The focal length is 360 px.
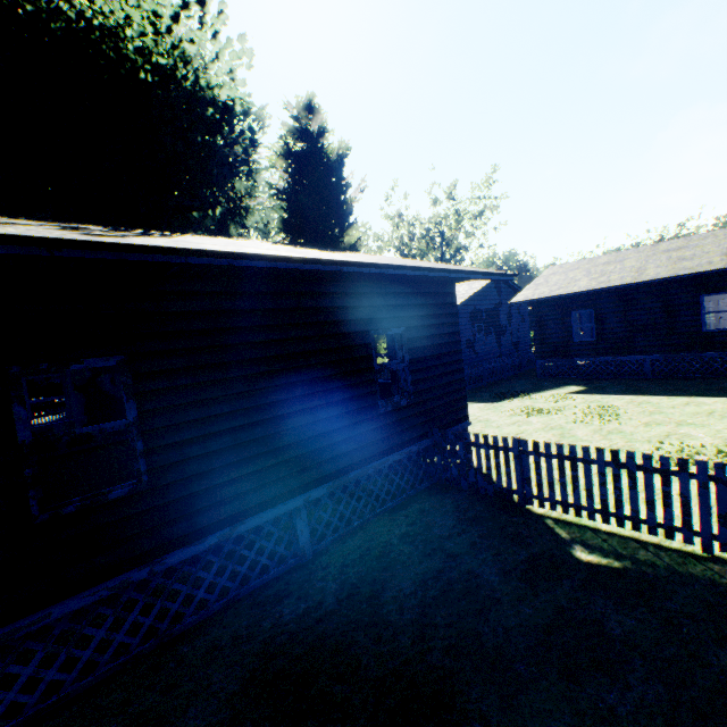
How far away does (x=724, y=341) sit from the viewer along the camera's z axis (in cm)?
1514

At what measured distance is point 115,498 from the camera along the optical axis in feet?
13.6

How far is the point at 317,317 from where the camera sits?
613 centimetres

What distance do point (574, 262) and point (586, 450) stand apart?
21169 millimetres

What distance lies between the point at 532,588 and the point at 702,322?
56.1 feet

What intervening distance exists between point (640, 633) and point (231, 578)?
17.3 ft

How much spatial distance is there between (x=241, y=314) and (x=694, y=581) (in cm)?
674

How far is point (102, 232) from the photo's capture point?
4.70 m

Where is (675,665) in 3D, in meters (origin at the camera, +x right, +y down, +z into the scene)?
(2.94, 2.84, 3.43)

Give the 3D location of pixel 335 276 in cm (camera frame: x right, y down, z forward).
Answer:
(-46, -143, 599)

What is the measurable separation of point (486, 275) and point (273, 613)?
694cm

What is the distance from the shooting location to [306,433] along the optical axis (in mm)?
5898

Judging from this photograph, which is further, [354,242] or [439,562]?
[354,242]

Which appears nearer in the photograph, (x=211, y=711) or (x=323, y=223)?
(x=211, y=711)

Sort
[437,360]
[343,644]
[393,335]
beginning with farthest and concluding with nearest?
[393,335] > [437,360] > [343,644]

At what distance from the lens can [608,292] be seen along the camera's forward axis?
17844mm

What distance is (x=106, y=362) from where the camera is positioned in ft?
13.5

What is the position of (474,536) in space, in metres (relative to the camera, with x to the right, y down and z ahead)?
(1.80, 2.82, 5.92)

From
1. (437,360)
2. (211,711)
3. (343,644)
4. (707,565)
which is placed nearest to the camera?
(211,711)

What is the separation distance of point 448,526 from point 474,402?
10.7 metres

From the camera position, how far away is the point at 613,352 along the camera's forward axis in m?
18.0

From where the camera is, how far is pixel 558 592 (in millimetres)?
4508

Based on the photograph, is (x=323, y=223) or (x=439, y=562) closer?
(x=439, y=562)
